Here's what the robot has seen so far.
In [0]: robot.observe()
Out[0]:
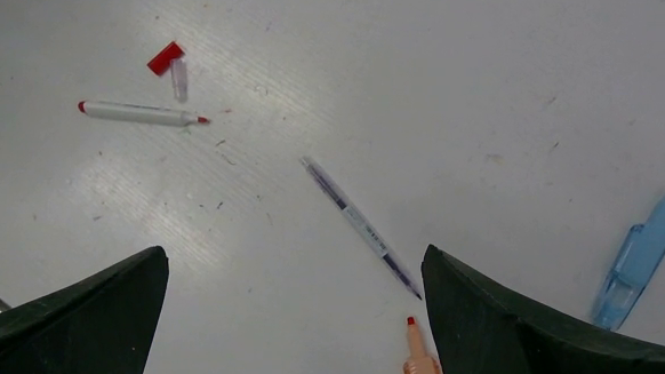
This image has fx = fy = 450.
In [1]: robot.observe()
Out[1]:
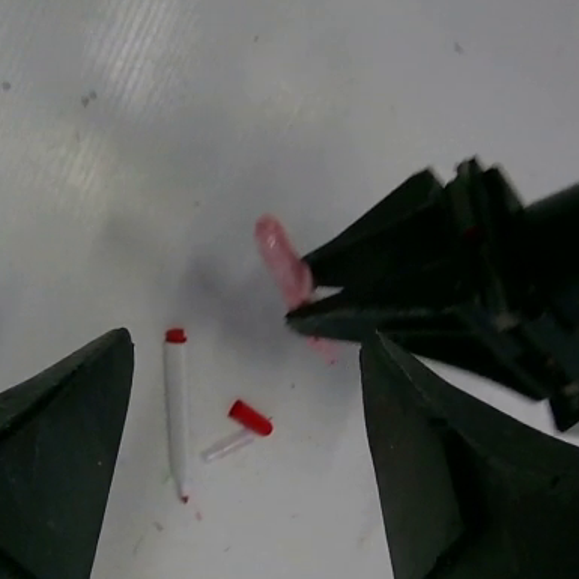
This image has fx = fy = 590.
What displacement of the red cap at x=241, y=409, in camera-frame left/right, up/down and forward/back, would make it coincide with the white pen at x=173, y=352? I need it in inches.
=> Left 1.5 in, up 1.6 in, back 1.2 in.
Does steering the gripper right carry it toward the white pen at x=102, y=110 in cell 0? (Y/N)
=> N.
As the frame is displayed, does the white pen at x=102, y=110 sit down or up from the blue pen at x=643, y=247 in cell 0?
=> Up.
